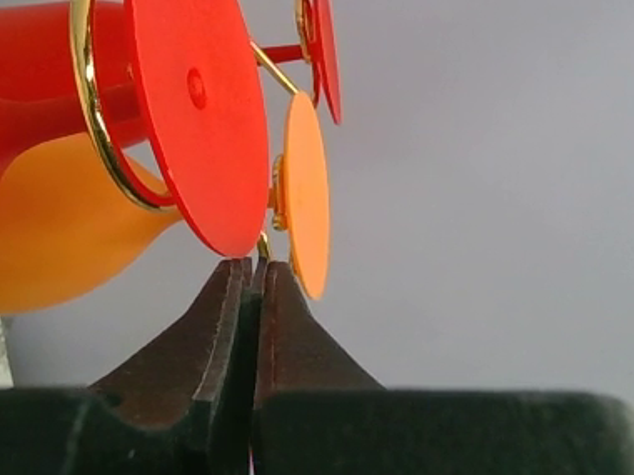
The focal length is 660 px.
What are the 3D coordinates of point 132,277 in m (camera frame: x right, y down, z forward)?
(-0.161, 0.035, 0.568)

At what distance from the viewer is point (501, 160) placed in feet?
1.554

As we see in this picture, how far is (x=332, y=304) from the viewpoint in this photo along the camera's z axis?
0.532 meters

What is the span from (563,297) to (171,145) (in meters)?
0.435

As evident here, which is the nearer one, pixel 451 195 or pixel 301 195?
pixel 301 195

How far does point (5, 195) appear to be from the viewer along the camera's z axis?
0.738 feet

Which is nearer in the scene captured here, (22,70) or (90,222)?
(90,222)

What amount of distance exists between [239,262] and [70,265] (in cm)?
12.6

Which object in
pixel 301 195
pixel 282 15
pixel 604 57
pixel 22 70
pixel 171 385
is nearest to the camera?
pixel 171 385

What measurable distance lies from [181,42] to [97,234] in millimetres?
134

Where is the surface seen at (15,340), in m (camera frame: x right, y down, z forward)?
(-0.277, 0.095, 0.594)

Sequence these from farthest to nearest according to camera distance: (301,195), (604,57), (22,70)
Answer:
(604,57)
(22,70)
(301,195)

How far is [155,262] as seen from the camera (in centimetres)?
55.9

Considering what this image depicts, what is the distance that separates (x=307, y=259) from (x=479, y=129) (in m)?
0.283

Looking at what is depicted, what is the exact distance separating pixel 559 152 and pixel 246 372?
42.2 centimetres

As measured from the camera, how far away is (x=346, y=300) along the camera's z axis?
1.736 ft

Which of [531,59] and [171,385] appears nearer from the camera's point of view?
[171,385]

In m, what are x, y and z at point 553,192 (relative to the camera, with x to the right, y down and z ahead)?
(0.168, -0.033, 0.471)

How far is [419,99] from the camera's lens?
0.474 metres

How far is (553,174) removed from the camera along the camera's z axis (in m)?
0.468

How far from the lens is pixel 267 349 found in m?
0.092

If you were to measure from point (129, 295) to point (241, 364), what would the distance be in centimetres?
51.0

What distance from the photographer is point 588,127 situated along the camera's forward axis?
455 millimetres
